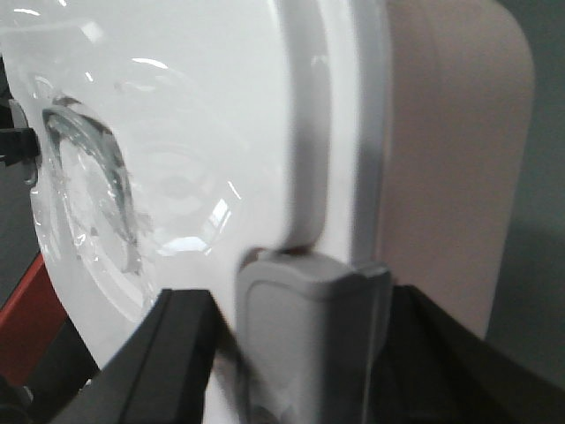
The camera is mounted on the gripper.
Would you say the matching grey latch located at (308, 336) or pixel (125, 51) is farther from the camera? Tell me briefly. It would be pixel (125, 51).
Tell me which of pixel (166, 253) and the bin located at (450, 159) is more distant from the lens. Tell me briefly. Pixel (166, 253).
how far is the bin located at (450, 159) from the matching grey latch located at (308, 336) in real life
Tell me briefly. Around 51 millimetres.
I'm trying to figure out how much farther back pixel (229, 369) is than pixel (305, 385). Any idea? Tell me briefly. Around 25 millimetres, I think.
